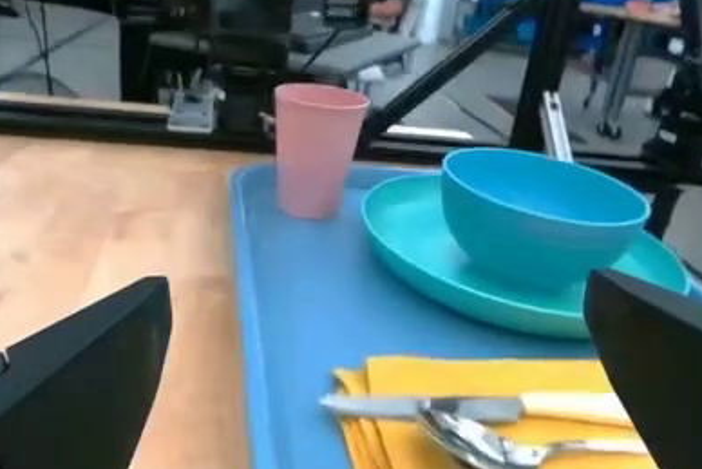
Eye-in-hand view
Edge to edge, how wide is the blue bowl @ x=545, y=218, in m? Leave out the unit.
0.135
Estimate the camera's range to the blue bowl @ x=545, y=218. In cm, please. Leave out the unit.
39.4
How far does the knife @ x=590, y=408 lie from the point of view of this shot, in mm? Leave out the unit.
322
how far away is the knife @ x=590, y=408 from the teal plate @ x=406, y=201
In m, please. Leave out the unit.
0.260
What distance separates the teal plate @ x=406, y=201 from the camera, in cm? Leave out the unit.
54.7
